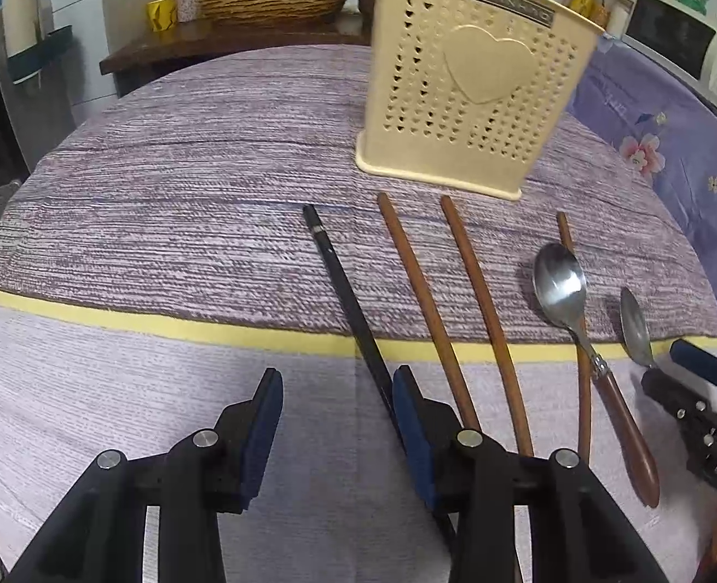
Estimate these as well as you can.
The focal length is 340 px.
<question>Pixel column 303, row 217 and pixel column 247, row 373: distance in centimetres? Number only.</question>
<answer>9.8</answer>
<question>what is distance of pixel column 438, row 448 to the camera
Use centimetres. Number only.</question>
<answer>7.7</answer>
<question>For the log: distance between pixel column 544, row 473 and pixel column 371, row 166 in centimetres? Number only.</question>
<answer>21.1</answer>
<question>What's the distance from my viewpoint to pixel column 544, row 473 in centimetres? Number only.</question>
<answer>6.6</answer>
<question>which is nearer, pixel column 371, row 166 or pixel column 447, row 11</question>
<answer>pixel column 447, row 11</answer>
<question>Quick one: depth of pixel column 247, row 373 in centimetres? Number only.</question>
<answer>13.4</answer>
